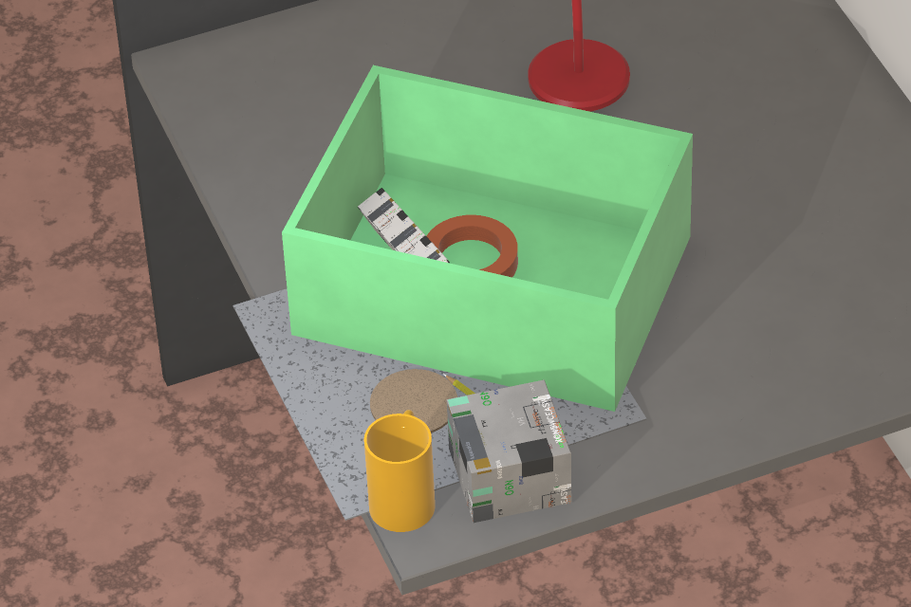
1. Report the depth value at the mug at x=399, y=471. Reply in plain English.
Estimated at 3.82 m.
2. What's the camera's distance to pixel x=625, y=321? Reply in plain English.
Estimated at 3.96 m.
3. In this photo, does pixel x=422, y=164 lie less than 2.3 m from the point the shot was taken from? Answer yes or no.
No.
4. Please report the distance between the lens and the box at x=509, y=450. Reply in plain English.
That's 3.86 m.
5. How far apart, point to point, are the coaster at x=414, y=396 and pixel x=606, y=394? Reply in plain English.
Straight line: 0.22 m.
6. Need depth of the coaster at x=414, y=396 from the camera. Reply in plain English.
It's roughly 4.03 m from the lens.
7. Checking: how far is pixel x=867, y=3 from my camera right now? Reply in plain English.
The camera is 4.40 m from pixel x=867, y=3.
8. When you look at this picture and think about how far things are from the camera, which would you say is nearer, pixel x=595, y=561 or pixel x=418, y=319? Reply in plain English.
That would be pixel x=418, y=319.
